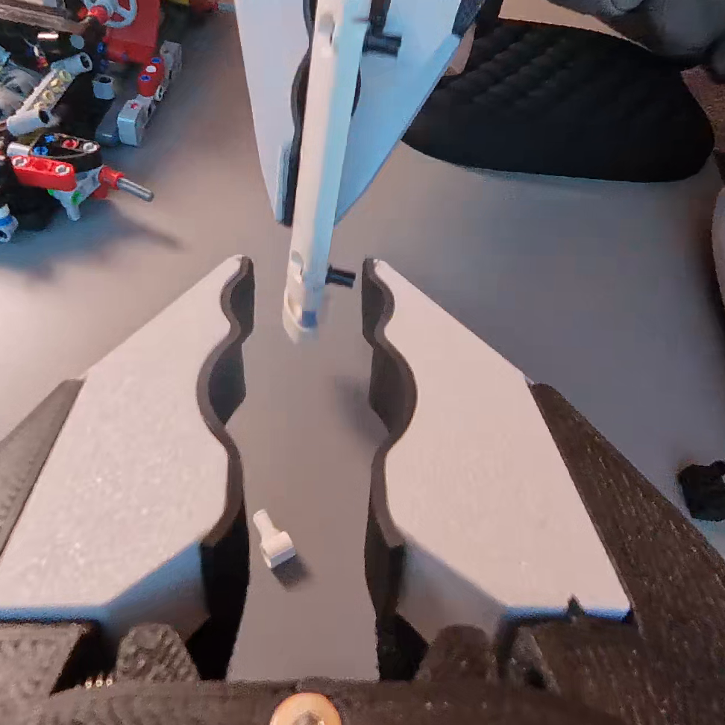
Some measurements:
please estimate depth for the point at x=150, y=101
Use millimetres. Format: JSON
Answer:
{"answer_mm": 268}
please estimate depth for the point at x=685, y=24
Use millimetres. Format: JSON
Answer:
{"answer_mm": 305}
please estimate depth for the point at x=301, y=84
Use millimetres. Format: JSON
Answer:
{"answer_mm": 161}
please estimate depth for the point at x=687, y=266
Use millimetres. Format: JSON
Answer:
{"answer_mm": 292}
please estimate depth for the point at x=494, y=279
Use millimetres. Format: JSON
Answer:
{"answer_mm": 263}
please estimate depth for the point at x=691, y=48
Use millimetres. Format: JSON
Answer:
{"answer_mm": 325}
